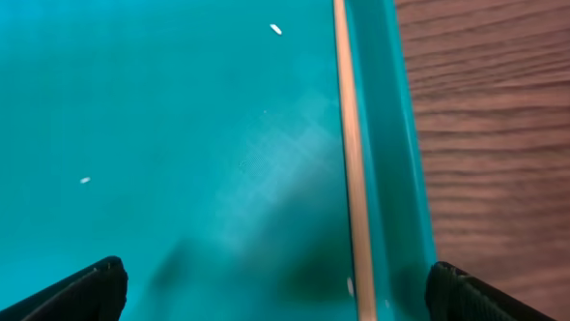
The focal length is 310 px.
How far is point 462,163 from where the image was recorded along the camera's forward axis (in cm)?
13.6

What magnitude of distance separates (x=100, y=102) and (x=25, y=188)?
52 mm

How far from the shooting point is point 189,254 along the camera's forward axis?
0.132 m

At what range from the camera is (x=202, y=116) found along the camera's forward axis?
0.468 ft

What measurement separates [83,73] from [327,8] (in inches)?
4.76

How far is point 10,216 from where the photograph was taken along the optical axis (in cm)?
13.9

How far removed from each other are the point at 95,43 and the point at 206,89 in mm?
62

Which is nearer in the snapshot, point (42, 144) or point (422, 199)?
point (422, 199)

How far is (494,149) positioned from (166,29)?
0.524ft

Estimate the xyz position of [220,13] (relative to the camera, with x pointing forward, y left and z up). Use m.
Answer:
(0.151, 0.031, 0.071)

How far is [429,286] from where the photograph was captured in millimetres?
97

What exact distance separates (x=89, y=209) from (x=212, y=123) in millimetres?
67

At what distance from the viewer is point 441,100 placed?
0.142 m

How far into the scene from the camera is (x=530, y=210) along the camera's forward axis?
13.2 centimetres

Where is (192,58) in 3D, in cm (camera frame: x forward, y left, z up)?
(14.8, 4.4, 4.8)

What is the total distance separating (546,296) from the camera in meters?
0.126

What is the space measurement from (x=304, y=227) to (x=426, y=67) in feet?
0.299

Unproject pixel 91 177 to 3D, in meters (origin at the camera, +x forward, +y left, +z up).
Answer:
(0.140, 0.088, -0.008)

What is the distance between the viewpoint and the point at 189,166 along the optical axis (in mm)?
139
